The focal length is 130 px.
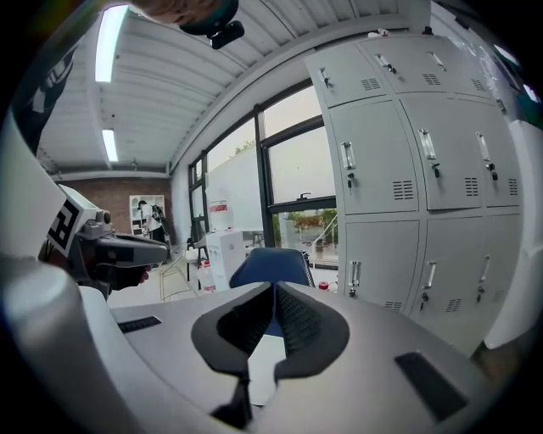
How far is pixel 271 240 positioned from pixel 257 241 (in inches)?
11.06

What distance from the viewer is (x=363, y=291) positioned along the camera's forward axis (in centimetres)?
42.0

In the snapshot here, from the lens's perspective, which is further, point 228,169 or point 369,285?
point 228,169

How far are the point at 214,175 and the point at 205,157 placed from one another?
0.754 m

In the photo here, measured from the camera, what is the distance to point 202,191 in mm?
2789

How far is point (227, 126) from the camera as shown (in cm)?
208.7

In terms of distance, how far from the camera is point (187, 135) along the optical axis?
2382 millimetres

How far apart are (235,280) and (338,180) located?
70.7cm

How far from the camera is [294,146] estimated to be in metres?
1.396

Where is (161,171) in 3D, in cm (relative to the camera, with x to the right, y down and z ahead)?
(-382.6, -154.7, 343.8)

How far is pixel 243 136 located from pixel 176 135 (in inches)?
73.93

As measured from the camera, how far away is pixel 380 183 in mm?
369

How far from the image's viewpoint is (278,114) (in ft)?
4.975

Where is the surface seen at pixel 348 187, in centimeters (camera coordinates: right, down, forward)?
(28.3, -11.0, 44.1)

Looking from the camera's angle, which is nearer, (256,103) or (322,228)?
(322,228)

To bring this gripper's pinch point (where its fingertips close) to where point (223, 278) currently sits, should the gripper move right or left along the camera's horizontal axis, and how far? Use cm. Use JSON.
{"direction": "left", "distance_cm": 51.5}

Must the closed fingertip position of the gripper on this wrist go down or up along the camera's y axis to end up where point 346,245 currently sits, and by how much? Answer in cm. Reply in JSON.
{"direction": "down", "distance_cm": 6.0}

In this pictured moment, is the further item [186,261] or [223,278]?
[186,261]

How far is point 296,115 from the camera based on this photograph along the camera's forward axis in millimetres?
1363

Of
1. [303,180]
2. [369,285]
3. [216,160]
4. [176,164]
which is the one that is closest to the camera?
[369,285]

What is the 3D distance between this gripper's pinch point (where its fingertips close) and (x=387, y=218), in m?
0.484

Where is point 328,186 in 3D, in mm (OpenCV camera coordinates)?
(560, -312, 1225)

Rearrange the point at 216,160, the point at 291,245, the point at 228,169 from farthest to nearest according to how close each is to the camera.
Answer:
the point at 216,160, the point at 228,169, the point at 291,245

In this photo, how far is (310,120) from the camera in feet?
3.992

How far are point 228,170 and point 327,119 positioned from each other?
2.072 metres

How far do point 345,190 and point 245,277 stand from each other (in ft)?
2.101

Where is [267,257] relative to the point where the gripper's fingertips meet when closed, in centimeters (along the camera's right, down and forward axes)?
(-2.3, 15.6, 53.7)
